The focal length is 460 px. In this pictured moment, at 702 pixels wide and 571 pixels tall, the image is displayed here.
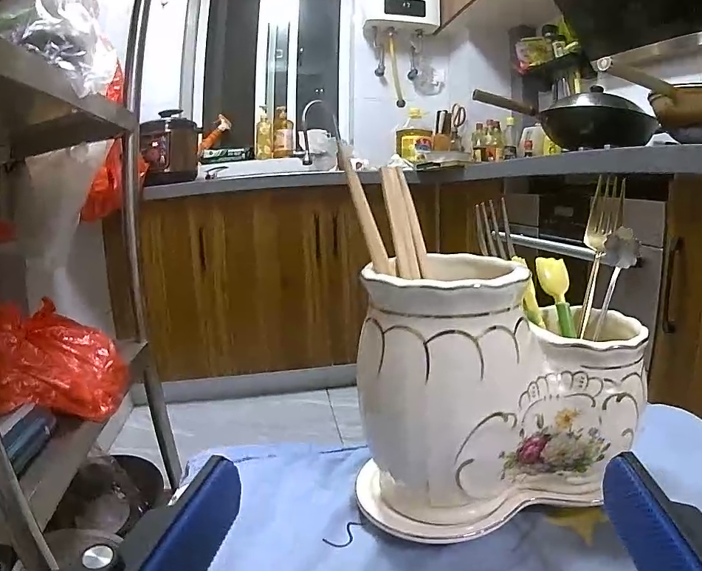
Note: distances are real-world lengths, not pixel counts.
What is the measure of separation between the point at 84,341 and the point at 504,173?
3.140ft

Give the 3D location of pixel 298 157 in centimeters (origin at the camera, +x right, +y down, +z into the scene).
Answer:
(-24.1, -56.6, 196.1)

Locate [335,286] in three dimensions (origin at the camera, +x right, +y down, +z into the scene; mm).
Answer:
(-54, 2, 1592)

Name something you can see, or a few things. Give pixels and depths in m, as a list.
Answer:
- white double ceramic utensil holder (483, 399): 0.190 m

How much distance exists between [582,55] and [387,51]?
3.107ft

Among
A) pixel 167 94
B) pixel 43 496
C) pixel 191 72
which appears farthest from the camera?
pixel 191 72

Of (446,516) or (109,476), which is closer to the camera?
(446,516)

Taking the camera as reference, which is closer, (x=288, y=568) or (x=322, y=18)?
(x=288, y=568)

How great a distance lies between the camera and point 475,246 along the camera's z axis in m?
1.301

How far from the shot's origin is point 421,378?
19.4 centimetres

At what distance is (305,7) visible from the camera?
2.021m

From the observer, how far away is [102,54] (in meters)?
0.501

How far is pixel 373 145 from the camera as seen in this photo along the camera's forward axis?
2.042 meters

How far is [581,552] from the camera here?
196 millimetres

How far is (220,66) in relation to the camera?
201.0cm

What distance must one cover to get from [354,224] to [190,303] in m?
0.631

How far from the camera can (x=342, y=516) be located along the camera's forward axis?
24.4 cm

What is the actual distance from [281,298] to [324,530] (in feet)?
4.466
